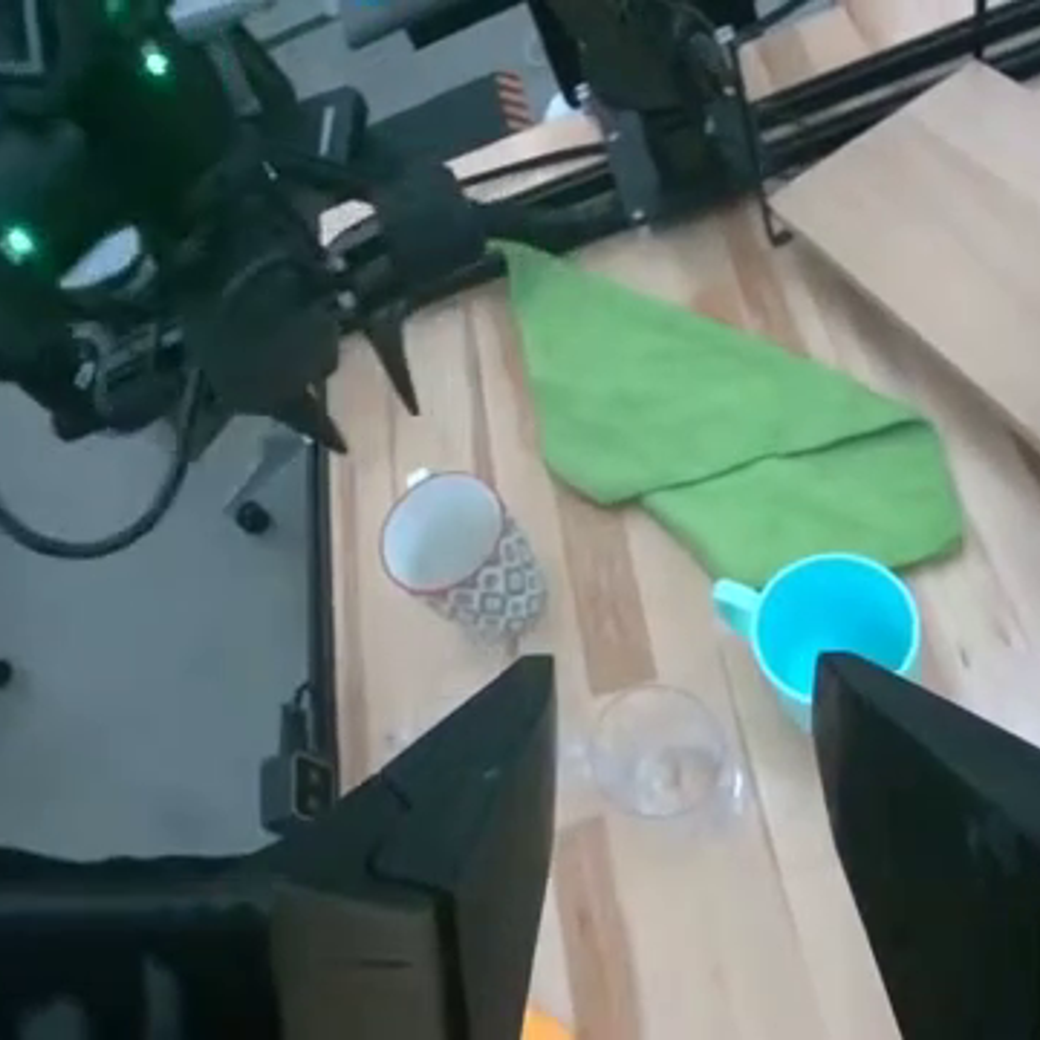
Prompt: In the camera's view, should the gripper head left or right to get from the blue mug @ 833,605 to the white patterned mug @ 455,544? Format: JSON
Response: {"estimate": "left"}

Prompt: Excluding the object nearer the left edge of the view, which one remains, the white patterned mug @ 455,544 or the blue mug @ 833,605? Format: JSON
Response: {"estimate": "the blue mug"}

